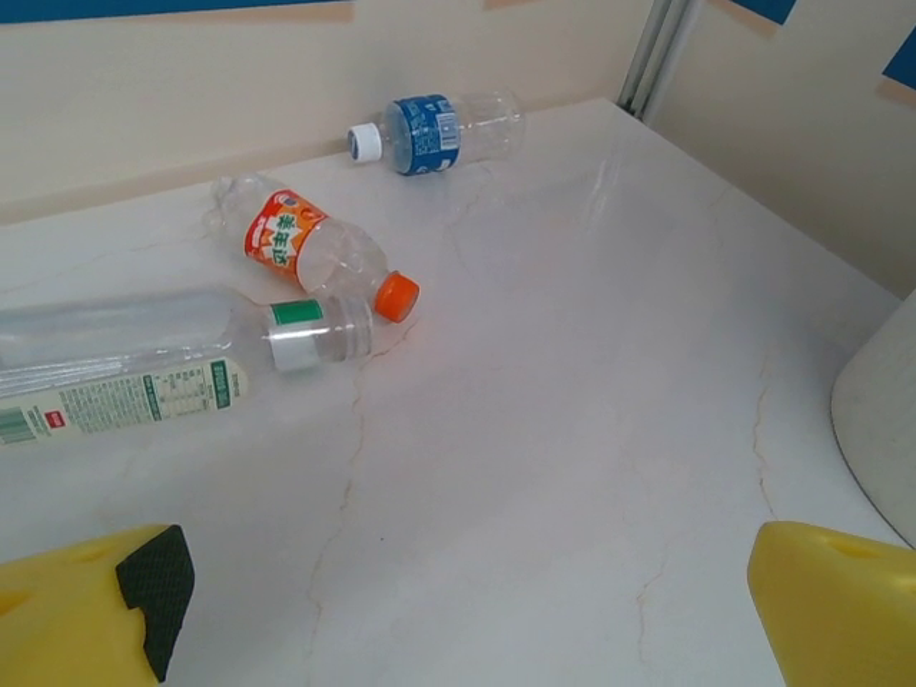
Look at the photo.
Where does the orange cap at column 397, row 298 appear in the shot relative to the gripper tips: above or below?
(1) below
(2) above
(2)

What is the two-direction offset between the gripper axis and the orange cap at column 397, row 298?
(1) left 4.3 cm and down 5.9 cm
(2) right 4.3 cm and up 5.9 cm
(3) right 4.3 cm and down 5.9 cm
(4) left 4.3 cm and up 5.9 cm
(1)

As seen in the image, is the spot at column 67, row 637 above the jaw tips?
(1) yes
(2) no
(2)

